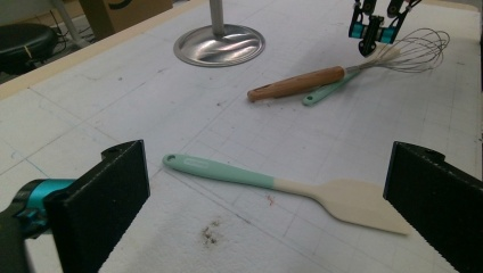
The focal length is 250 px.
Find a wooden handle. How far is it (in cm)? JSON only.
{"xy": [297, 84], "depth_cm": 29.2}
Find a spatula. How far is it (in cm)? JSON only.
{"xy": [351, 199], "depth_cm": 20.4}
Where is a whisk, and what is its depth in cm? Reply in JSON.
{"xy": [412, 55], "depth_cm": 36.5}
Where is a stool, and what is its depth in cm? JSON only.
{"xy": [29, 40], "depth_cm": 90.8}
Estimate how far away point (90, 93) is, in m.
0.319
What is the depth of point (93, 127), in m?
0.274
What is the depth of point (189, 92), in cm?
31.5
